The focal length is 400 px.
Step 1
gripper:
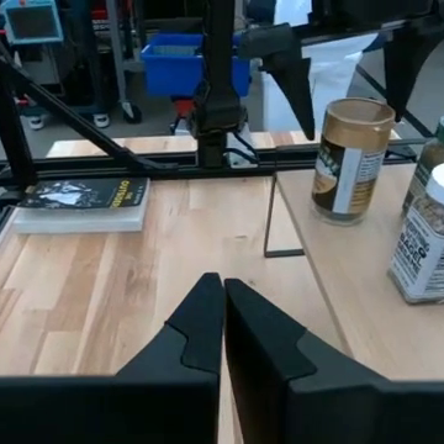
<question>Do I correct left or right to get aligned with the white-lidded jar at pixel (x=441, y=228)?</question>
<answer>Right.</answer>
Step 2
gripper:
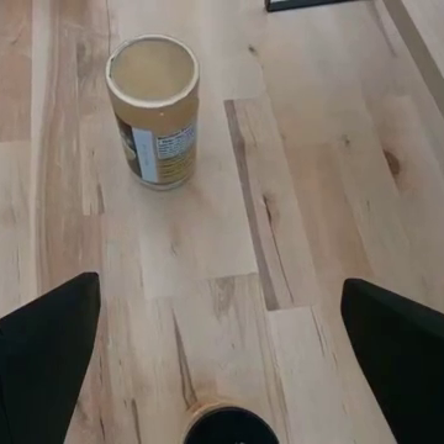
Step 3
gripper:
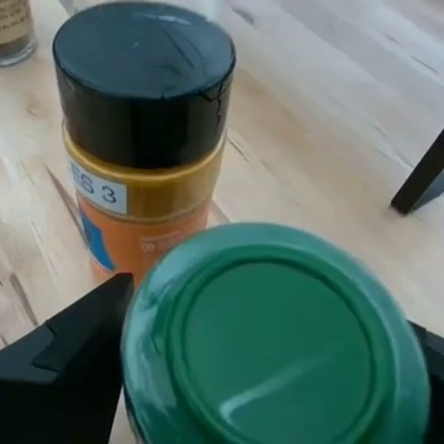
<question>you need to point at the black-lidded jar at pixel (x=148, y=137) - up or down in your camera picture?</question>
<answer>Up.</answer>
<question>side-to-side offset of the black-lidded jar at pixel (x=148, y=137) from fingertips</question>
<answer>Left 1.9 centimeters.</answer>
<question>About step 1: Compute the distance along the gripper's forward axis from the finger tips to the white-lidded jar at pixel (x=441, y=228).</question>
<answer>16.0 centimeters.</answer>
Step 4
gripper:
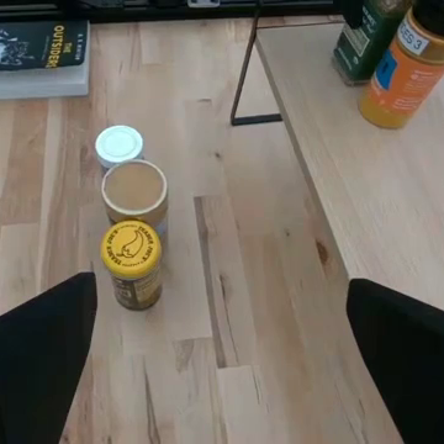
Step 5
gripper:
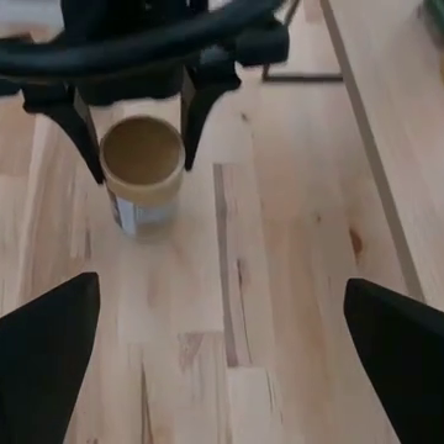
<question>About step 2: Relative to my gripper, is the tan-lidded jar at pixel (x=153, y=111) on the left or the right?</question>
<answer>Left.</answer>
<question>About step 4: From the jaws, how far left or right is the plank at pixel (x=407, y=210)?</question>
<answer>Right 15.9 centimeters.</answer>
